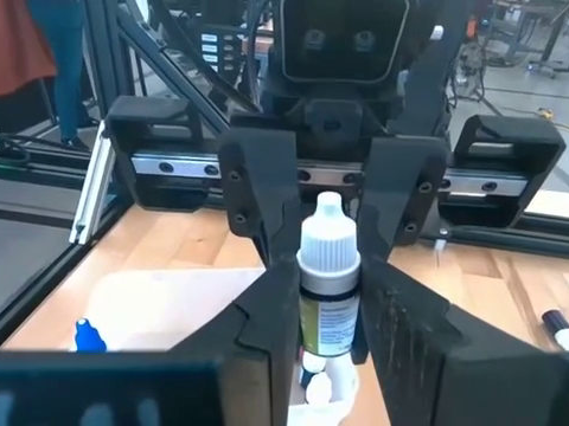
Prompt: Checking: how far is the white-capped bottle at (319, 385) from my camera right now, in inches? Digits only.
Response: 11

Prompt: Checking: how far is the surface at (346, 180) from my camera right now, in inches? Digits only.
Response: 7

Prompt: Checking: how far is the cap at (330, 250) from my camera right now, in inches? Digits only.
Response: 4

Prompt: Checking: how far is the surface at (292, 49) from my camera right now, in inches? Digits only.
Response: 6

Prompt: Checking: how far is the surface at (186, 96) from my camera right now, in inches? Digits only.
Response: 18

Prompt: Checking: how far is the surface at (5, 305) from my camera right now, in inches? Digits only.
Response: 14

